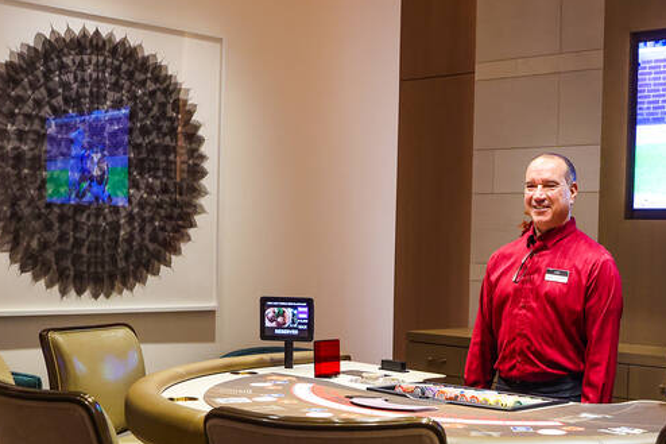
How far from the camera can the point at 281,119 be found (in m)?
6.75

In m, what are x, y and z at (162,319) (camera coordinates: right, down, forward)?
(-0.92, 0.54, 6.20)

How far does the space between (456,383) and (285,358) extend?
0.78 metres

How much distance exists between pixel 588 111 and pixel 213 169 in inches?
83.9

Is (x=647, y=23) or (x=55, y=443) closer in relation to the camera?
(x=55, y=443)

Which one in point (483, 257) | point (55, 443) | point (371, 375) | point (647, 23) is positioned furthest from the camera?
point (483, 257)

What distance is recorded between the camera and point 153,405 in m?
2.94

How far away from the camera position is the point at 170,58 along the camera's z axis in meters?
6.22

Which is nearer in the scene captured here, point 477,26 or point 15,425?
point 15,425

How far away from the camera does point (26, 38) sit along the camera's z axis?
5.72 meters

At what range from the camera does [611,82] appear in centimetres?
542

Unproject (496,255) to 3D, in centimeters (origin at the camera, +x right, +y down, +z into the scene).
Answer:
(63, 13, 417)

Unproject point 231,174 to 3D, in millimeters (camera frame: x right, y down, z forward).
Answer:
(-567, -260, 6492)

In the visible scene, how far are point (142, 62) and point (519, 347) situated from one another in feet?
9.75

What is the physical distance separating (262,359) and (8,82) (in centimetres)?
238

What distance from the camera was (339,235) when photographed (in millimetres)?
7003

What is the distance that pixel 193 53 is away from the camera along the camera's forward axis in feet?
20.7

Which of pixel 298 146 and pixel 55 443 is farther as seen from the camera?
pixel 298 146

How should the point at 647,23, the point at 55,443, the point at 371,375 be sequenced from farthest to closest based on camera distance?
the point at 647,23
the point at 371,375
the point at 55,443

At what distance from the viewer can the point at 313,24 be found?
692cm

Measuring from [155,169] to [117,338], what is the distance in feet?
6.48

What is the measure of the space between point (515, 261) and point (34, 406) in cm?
214

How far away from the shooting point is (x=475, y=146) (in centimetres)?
639
